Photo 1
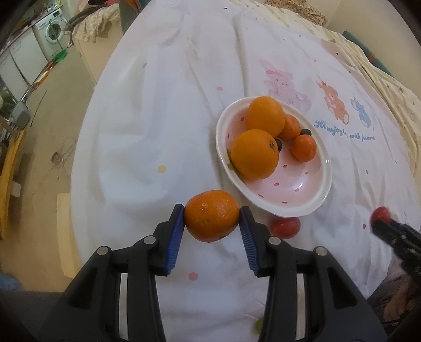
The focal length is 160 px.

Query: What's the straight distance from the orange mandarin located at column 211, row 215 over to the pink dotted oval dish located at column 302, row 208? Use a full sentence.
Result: distance from the orange mandarin located at column 211, row 215 to the pink dotted oval dish located at column 302, row 208 is roughly 147 mm
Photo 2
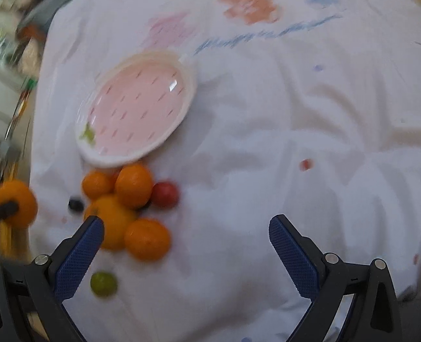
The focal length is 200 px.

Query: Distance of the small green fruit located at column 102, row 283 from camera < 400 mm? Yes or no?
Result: Yes.
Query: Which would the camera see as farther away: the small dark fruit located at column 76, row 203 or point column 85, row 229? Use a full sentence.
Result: When the small dark fruit located at column 76, row 203 and point column 85, row 229 are compared by camera distance, the farther is the small dark fruit located at column 76, row 203.
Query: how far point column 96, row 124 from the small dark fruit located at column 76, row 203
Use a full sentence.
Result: The real-world distance between point column 96, row 124 and the small dark fruit located at column 76, row 203 is approximately 128 mm.
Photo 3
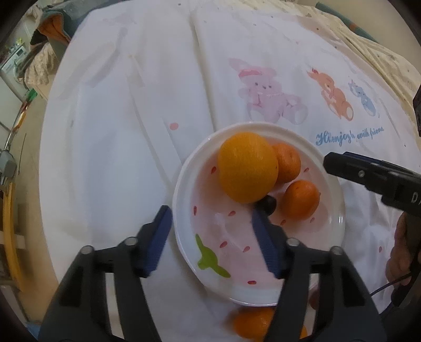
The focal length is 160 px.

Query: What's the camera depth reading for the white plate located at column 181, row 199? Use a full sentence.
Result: The white plate located at column 181, row 199 sits 142 mm from the camera.
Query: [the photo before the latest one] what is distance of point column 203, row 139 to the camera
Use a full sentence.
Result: The range from the camera to point column 203, row 139 is 220 mm.
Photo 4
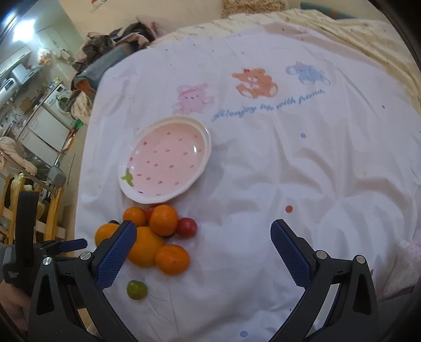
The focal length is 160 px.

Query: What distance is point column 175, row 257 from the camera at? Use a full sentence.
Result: The distance between the lens and point column 175, row 257 is 181 mm.
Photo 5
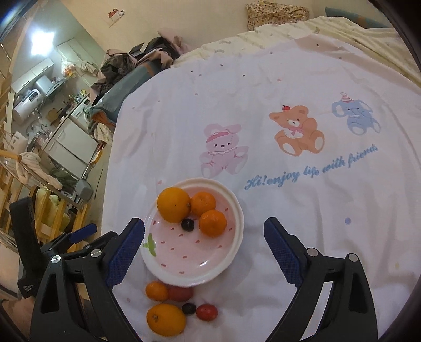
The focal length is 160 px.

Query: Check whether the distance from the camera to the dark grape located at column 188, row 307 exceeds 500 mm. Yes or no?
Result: No.
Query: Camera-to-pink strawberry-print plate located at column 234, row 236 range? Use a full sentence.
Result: Seen from the camera, the pink strawberry-print plate located at column 234, row 236 lies at a depth of 227 mm.
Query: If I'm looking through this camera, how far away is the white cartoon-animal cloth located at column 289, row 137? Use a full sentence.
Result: The white cartoon-animal cloth located at column 289, row 137 appears at a camera distance of 276 mm.
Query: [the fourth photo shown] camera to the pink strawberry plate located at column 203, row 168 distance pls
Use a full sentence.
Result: The depth of the pink strawberry plate located at column 203, row 168 is 250 mm.
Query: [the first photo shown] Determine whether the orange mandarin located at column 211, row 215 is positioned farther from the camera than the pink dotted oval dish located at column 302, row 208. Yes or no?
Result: No.
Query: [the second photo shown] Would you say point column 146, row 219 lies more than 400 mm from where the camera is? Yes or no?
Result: No.
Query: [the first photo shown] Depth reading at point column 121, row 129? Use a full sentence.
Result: The estimated depth of point column 121, row 129 from the camera is 180 mm.
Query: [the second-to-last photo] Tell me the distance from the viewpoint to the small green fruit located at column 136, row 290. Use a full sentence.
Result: The range from the camera to the small green fruit located at column 136, row 290 is 172 mm.
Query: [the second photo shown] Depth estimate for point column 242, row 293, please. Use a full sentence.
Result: Point column 242, row 293 sits 149 mm from the camera.
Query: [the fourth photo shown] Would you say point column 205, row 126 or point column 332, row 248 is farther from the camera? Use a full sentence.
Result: Of point column 205, row 126 and point column 332, row 248, the one farther from the camera is point column 205, row 126.
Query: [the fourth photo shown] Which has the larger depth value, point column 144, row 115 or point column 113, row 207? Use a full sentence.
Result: Of point column 144, row 115 and point column 113, row 207, the more distant from the viewpoint is point column 144, row 115.
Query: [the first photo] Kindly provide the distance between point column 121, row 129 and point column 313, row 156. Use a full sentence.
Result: The distance from point column 121, row 129 to point column 313, row 156 is 277 mm.
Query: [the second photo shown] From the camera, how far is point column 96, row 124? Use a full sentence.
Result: Point column 96, row 124 is at a depth of 271 mm.
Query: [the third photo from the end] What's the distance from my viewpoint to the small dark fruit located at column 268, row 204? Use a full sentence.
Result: The small dark fruit located at column 268, row 204 is at a depth of 154 mm.
